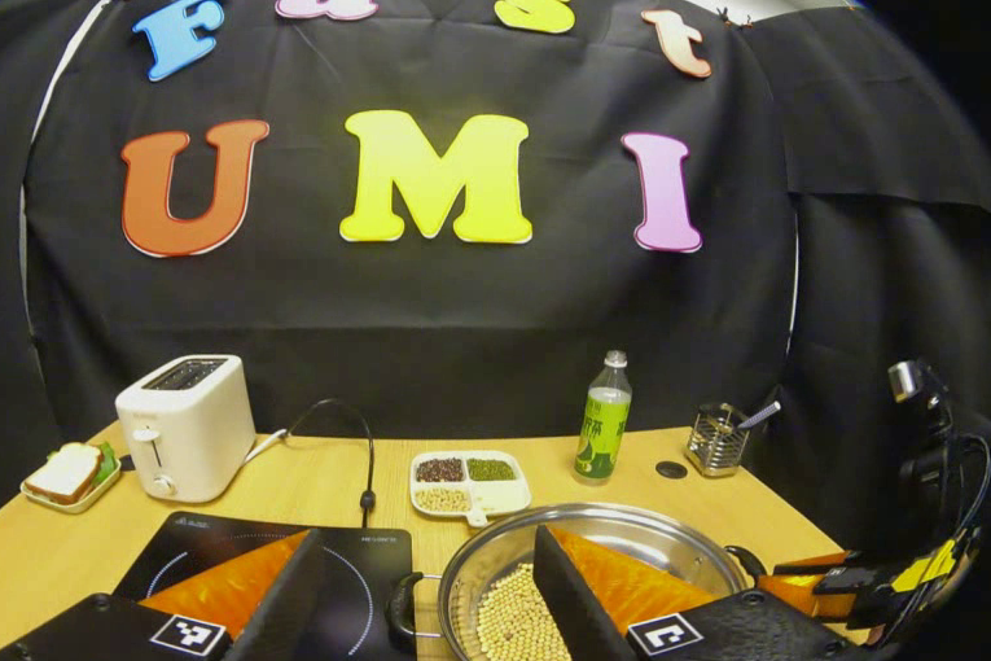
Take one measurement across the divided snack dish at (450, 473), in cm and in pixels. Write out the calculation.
Actual span: about 14.3 cm
Opposite edges: (410, 488), (529, 488)
Apparent span = 529 - 410 = 119 px
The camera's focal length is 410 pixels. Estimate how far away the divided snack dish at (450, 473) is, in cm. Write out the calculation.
Distance from the camera = focal length * actual span / apparent span = 410 * 14.3 / 119 = 49.3 cm
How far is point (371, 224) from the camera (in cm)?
66.7
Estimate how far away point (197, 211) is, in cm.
61.3
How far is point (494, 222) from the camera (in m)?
0.687
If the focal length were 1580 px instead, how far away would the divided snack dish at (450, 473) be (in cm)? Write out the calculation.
Distance from the camera = focal length * actual span / apparent span = 1580 * 14.3 / 119 = 189.9 cm
